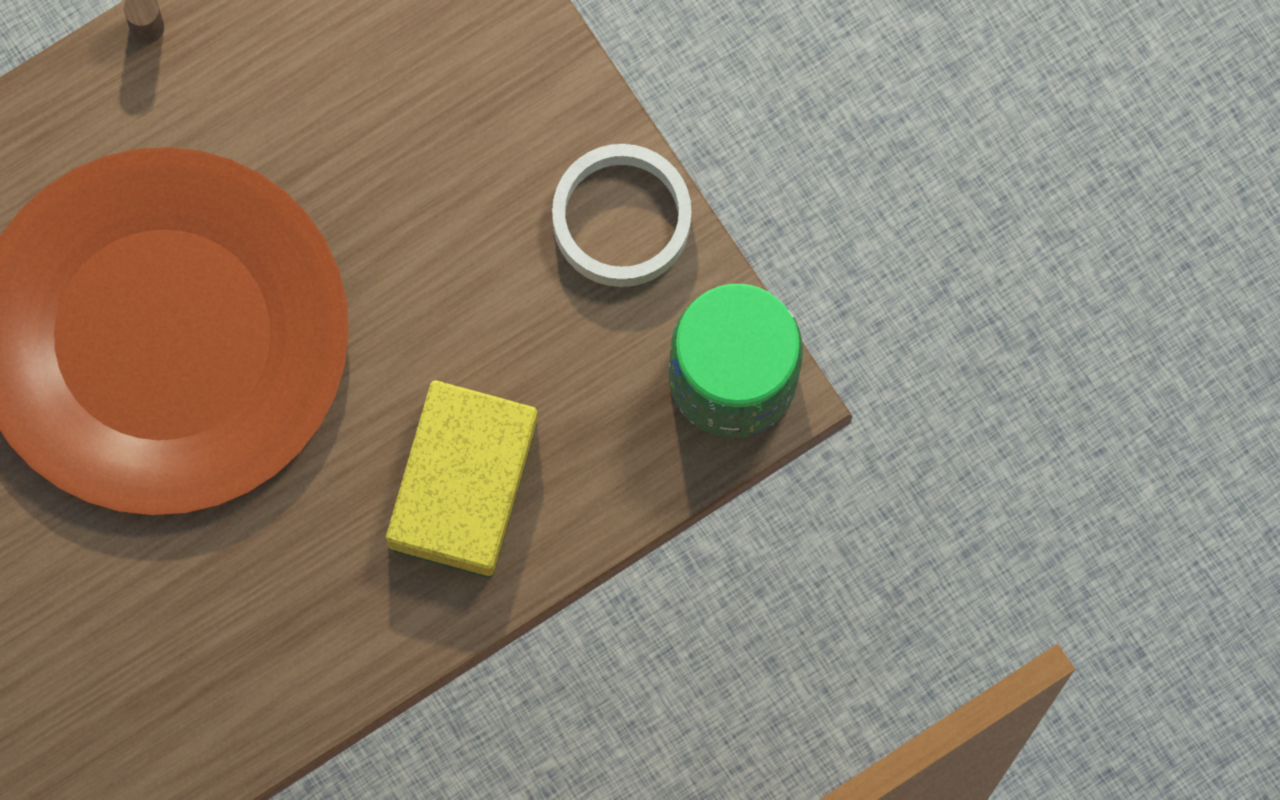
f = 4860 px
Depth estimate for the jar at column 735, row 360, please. 3.12 meters
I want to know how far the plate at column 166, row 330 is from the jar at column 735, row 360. 0.39 meters
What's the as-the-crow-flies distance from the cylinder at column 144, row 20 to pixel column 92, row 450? 0.29 meters
